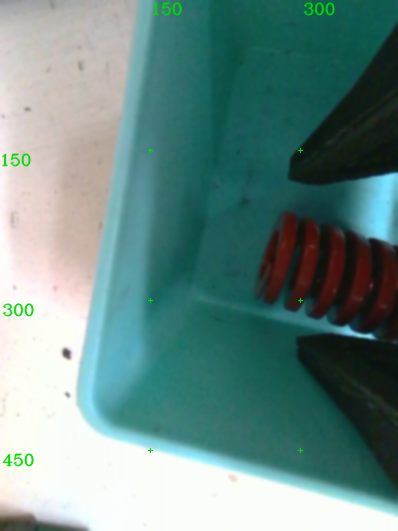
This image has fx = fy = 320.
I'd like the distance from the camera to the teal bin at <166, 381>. 73 millimeters
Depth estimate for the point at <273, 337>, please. 103 millimeters
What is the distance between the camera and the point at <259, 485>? 134 millimeters
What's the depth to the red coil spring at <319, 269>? 90 millimeters
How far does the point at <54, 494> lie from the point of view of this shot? 150 millimeters
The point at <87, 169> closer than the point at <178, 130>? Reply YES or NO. NO
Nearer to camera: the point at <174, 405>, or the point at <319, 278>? the point at <174, 405>
